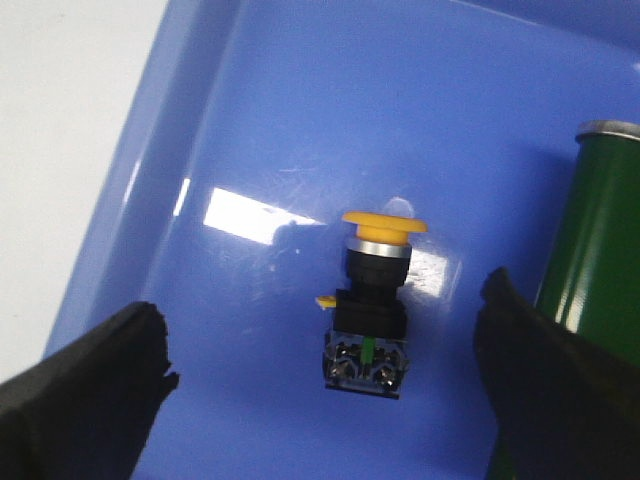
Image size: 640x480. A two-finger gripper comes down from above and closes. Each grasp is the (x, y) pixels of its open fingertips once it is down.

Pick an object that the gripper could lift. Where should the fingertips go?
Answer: [[295, 288], [426, 308]]

